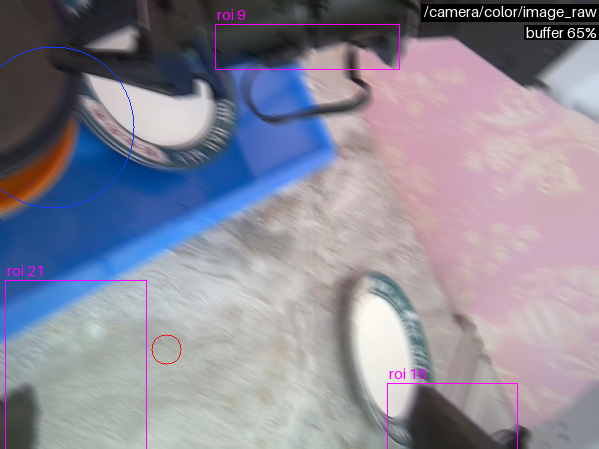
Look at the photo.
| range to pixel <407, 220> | 715 mm |
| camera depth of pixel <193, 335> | 310 mm |
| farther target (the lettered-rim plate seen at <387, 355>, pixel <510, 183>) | pixel <510, 183> |
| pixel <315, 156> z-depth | 341 mm |
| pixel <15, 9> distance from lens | 201 mm |
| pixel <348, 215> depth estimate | 560 mm |
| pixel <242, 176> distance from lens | 397 mm |
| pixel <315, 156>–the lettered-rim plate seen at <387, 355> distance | 290 mm |
